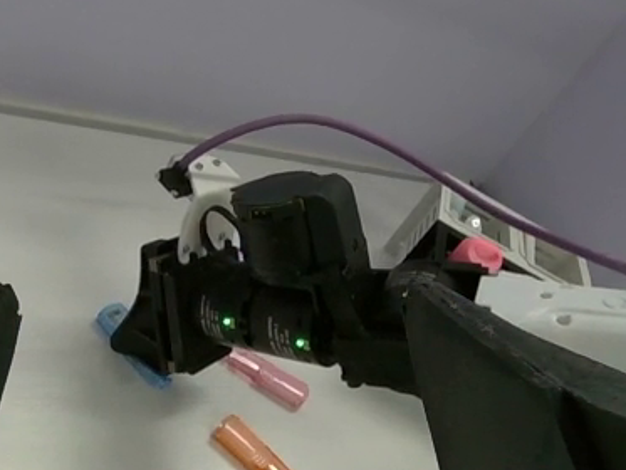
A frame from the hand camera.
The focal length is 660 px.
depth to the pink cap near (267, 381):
0.575 m
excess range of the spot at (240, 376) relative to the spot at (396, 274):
0.161 m
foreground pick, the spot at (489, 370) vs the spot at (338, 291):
the spot at (489, 370)
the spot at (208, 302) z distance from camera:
0.444 m
